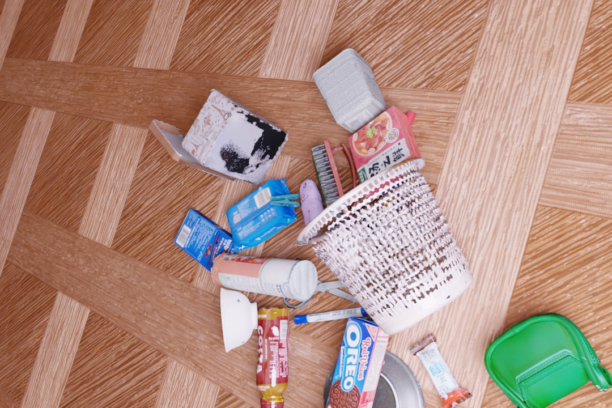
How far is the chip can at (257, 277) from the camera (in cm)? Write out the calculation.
Edge pixels: (210, 272), (317, 281)
Actual size across the line of sight ~ 19.7 cm
Size in the image = sqrt((317 - 210)**2 + (281 - 272)**2) = 107 px
Focal length ~ 520 px
Distance from the camera = focal length * actual size / size in the image = 520 * 19.7 / 107 = 95.7 cm
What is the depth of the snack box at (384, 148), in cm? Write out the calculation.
Edge pixels: (349, 145), (415, 116)
Actual size across the line of sight ~ 12.2 cm
Size in the image = sqrt((415 - 349)**2 + (145 - 116)**2) = 72 px
Distance from the camera = focal length * actual size / size in the image = 520 * 12.2 / 72 = 88.1 cm
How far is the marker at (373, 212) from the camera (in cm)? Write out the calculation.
Edge pixels: (345, 217), (394, 204)
Actual size across the line of sight ~ 8.6 cm
Size in the image = sqrt((394 - 345)**2 + (217 - 204)**2) = 51 px
Distance from the camera = focal length * actual size / size in the image = 520 * 8.6 / 51 = 87.7 cm
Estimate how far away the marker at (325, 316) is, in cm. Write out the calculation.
Edge pixels: (293, 320), (365, 311)
Actual size across the line of sight ~ 12.6 cm
Size in the image = sqrt((365 - 293)**2 + (320 - 311)**2) = 73 px
Distance from the camera = focal length * actual size / size in the image = 520 * 12.6 / 73 = 89.8 cm
